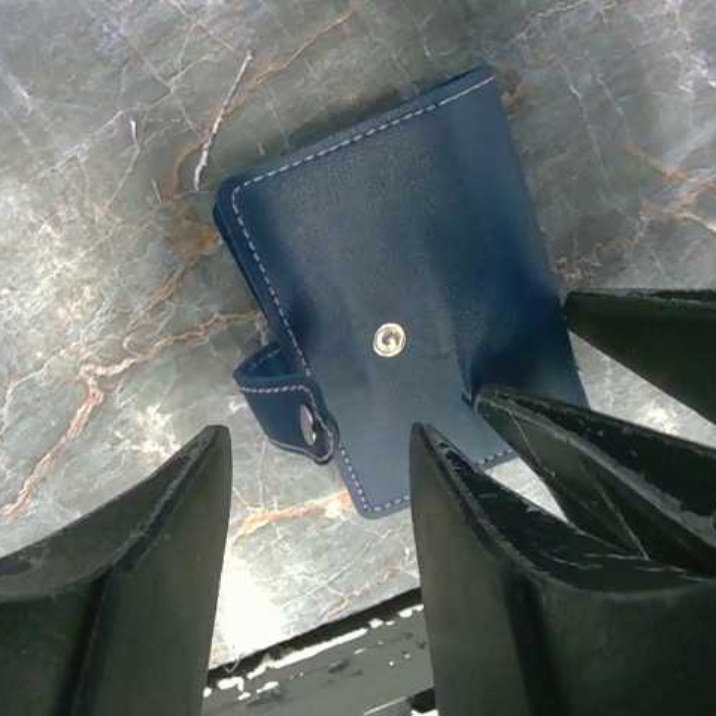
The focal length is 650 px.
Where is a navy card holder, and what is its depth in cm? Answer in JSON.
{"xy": [379, 231], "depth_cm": 15.4}
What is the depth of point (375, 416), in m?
0.173
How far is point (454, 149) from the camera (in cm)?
15.1
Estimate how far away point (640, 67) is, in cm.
17.1
